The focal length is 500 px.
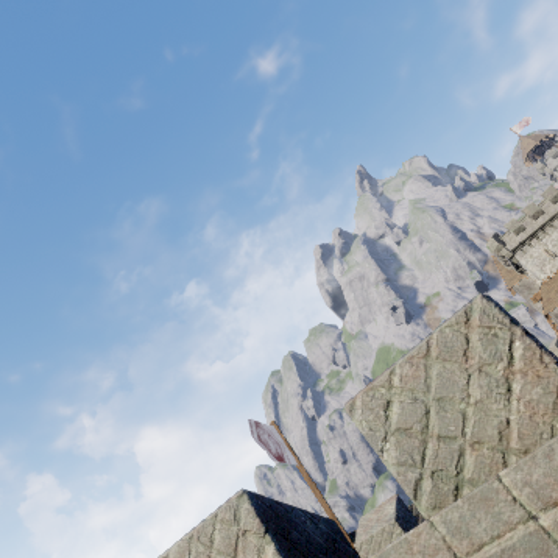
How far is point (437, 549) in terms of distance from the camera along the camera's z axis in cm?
331

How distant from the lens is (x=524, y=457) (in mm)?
3222

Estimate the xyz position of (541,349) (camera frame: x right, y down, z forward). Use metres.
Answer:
(1.66, 0.49, 3.56)

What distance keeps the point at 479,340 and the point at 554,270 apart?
67336 millimetres

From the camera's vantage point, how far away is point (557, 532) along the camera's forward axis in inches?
120

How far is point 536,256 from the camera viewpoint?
65.4m

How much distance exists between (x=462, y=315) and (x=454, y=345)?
0.72ft

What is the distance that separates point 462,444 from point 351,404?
822mm

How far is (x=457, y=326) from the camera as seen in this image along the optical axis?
3.83 meters

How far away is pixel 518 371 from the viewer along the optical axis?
3.58 m

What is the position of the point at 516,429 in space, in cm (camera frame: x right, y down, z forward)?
(151, 100, 351)

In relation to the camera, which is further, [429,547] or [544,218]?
[544,218]

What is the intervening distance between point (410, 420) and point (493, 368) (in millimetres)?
669

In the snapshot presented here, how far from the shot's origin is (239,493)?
4401 mm

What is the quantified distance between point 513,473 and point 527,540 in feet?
1.22

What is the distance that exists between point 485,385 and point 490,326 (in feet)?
1.34

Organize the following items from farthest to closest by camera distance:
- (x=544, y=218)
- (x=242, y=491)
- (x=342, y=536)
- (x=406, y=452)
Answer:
(x=544, y=218) > (x=342, y=536) > (x=242, y=491) > (x=406, y=452)

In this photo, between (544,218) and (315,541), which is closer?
(315,541)

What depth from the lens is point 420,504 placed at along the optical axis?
368 centimetres

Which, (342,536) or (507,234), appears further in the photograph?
(507,234)

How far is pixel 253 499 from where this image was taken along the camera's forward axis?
437 centimetres

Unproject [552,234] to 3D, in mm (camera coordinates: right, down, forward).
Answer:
(31135, -4774, 65140)

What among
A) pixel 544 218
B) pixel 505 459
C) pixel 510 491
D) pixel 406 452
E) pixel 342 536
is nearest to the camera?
pixel 510 491
